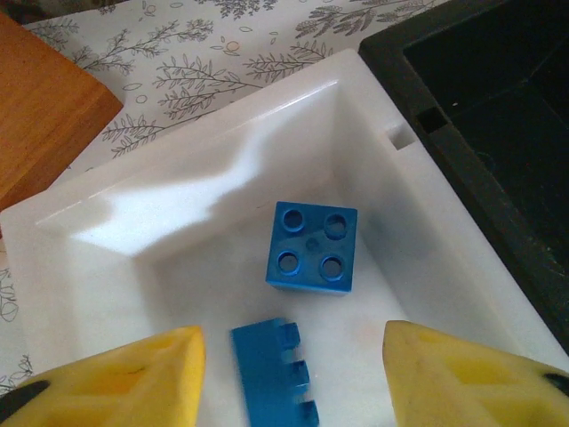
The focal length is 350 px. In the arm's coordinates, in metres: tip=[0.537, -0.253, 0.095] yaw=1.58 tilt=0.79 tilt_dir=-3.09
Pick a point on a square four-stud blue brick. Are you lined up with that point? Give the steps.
Square four-stud blue brick: pixel (311, 246)
Where the gripper would land if lowered straight down: (299, 338)
Offset right in the image: about 0.006 m
Offset up in the image: about 0.032 m
Image right, in the arm's axes = (cos(yaw), sin(yaw)) = (cos(1.58), sin(1.58)) = (-0.009, 1.000)
Image up, in the arm's axes = (-sin(yaw), cos(yaw)) = (-1.000, -0.009)
Move = offset right * image right + offset up * image up = 0.006 * (-0.009, 1.000) + 0.032 * (-1.000, -0.009) = (-0.032, 0.006) m
New position = tip + move = (0.537, -0.253) + (-0.032, 0.006) = (0.505, -0.247) m
Distance to move = sqrt((-0.032)^2 + 0.006^2) = 0.033 m
Lined up (within 0.02 m)? 0.033 >= 0.02, so no
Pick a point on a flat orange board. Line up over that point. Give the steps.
Flat orange board: pixel (40, 116)
Where the gripper would land if lowered straight down: (299, 338)
Offset right in the image: about -0.136 m
Offset up in the image: about 0.112 m
Image right, in the arm's axes = (cos(yaw), sin(yaw)) = (cos(1.58), sin(1.58)) = (-0.009, 1.000)
Image up, in the arm's axes = (-sin(yaw), cos(yaw)) = (-1.000, -0.009)
Move = offset right * image right + offset up * image up = -0.136 * (-0.009, 1.000) + 0.112 * (-1.000, -0.009) = (-0.111, -0.137) m
New position = tip + move = (0.537, -0.253) + (-0.111, -0.137) = (0.426, -0.390) m
Distance to move = sqrt((-0.111)^2 + (-0.137)^2) = 0.176 m
Lined up before moving (within 0.02 m)? 0.176 >= 0.02, so no
